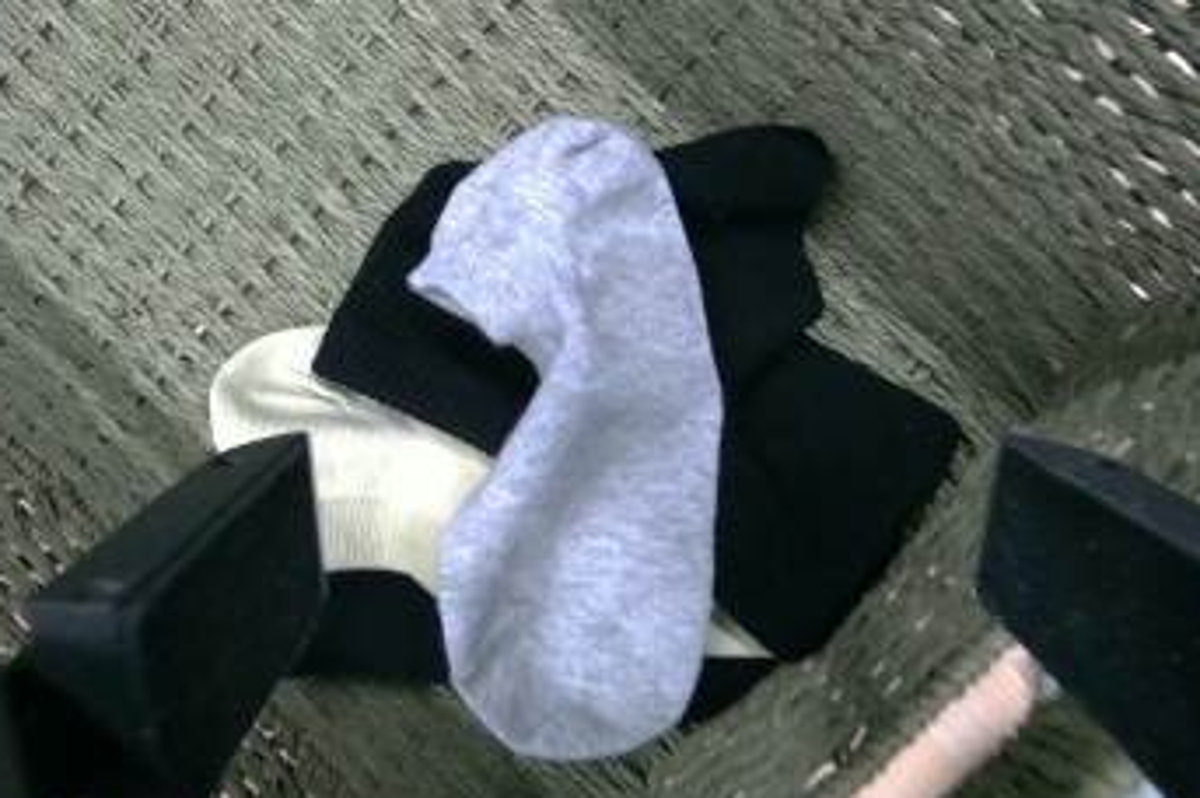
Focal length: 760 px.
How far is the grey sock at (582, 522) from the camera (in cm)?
17.5
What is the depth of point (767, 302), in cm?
19.4
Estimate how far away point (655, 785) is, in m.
0.204
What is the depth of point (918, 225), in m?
0.210
